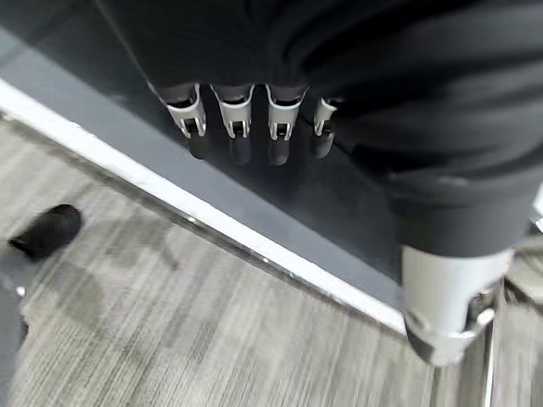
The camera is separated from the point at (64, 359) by 47.2 centimeters.
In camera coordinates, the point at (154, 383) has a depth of 54.4 centimeters.
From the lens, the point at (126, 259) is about 56.1 centimeters away.
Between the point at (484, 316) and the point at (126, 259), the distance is 61.3 centimeters.
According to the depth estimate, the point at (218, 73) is 8.3 centimeters from the camera.
